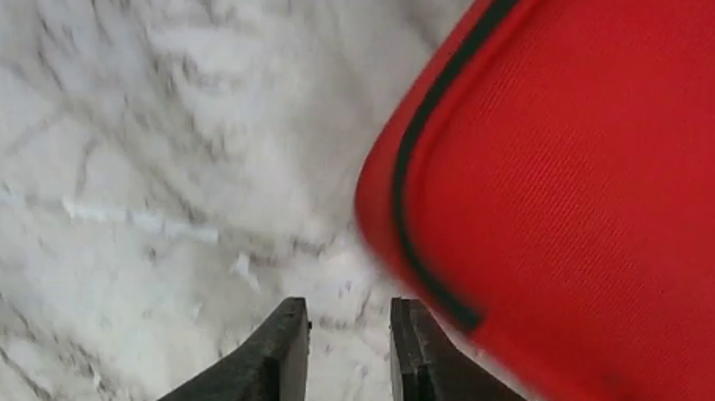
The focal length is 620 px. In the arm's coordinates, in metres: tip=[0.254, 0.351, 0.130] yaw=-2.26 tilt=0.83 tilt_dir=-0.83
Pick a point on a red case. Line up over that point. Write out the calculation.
Red case: at (602, 174)
Where the gripper would land: (314, 258)
Gap right in the image ≈ 0.088 m
Gap up in the image ≈ 0.033 m
Image right, in the arm's axes = (cos(yaw), sin(yaw)) = (cos(-2.26), sin(-2.26)) = (-0.636, -0.772)
Image up, in the arm's axes = (-sin(yaw), cos(yaw)) = (0.772, -0.636)
Move = gap right × image right + gap up × image up = 0.088 × (-0.636, -0.772) + 0.033 × (0.772, -0.636) = (-0.030, -0.089) m
New position = tip + move = (0.254, 0.351) + (-0.030, -0.089) = (0.224, 0.262) m
Distance to move = √((-0.030)² + (-0.089)²) = 0.094 m
Lined up to begin with (within 0.02 m)? 0.094 ≥ 0.02, so no
